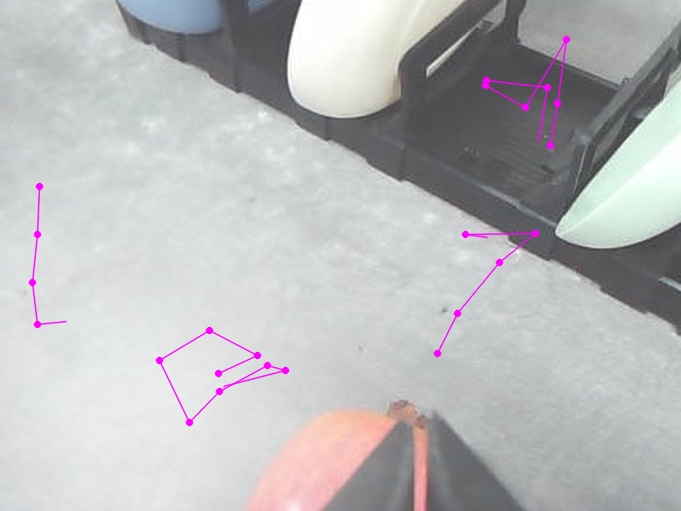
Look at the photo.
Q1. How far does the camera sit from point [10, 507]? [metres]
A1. 0.30 metres

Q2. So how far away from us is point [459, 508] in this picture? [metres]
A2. 0.09 metres

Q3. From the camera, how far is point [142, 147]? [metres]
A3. 0.43 metres

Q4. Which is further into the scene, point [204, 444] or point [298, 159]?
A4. Point [298, 159]

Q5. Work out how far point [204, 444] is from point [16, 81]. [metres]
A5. 0.29 metres

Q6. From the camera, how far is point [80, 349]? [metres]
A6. 0.35 metres

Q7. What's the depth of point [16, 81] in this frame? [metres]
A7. 0.48 metres

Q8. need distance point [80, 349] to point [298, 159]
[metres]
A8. 0.15 metres

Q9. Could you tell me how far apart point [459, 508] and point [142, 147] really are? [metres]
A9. 0.37 metres

